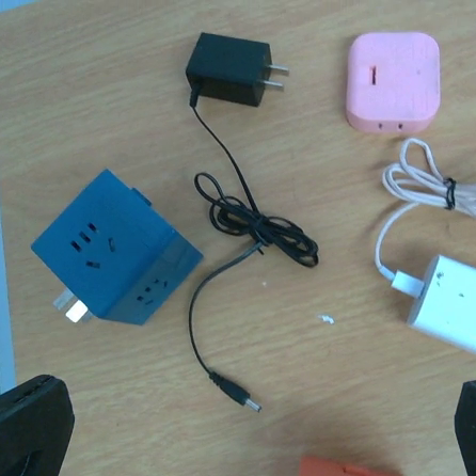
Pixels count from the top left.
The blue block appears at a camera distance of 0.213 m.
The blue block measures 0.075 m across.
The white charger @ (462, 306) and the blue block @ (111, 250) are 0.183 m apart.
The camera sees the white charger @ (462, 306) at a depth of 0.215 m.
